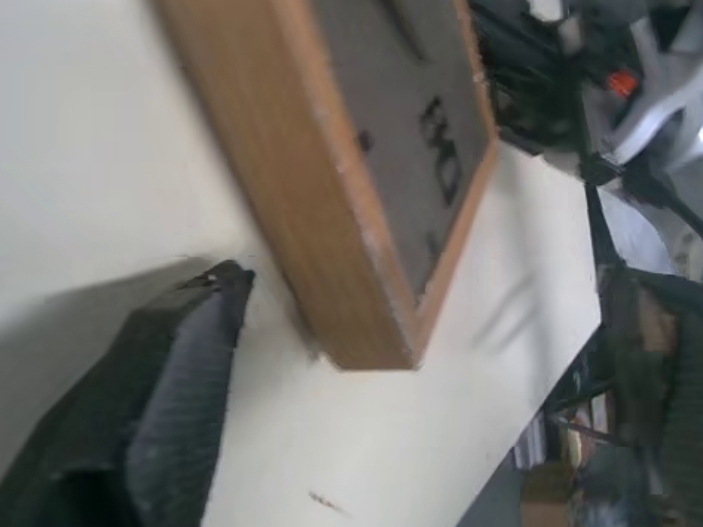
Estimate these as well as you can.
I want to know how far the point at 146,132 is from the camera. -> Looks like 9.6 centimetres.
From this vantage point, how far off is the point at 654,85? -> 20.6 centimetres or so.
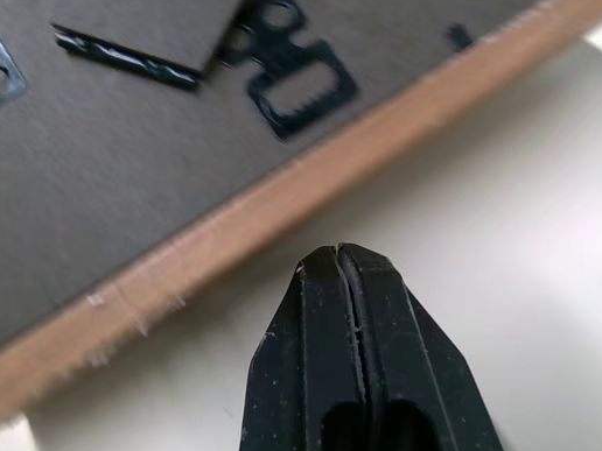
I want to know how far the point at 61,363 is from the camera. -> Looks like 8.7 centimetres.
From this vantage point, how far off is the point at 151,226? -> 9.5 centimetres or so.
